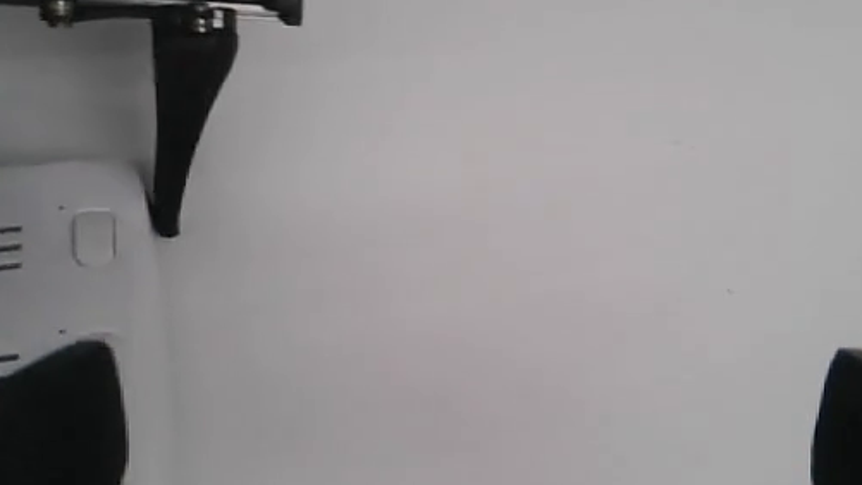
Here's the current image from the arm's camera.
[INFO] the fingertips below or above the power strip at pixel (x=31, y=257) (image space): below
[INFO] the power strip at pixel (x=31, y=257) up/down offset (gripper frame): 33 mm down
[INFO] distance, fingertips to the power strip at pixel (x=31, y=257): 200 mm
